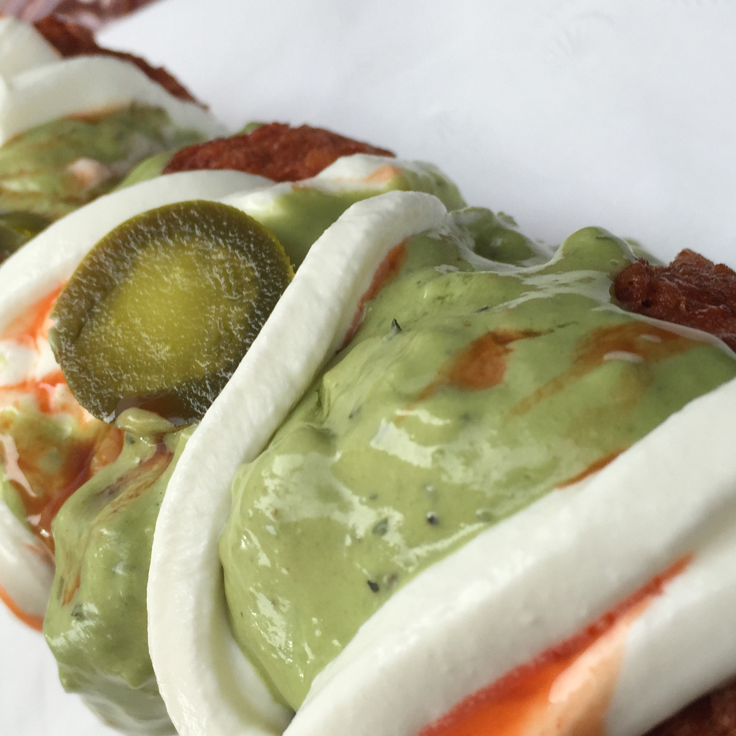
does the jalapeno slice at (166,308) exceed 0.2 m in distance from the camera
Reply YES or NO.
NO

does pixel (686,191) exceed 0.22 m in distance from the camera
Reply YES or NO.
NO

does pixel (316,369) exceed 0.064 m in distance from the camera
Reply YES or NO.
YES

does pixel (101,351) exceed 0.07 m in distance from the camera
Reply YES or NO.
YES

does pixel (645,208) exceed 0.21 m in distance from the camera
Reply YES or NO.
NO

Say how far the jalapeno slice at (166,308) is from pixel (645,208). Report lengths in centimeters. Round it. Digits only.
7

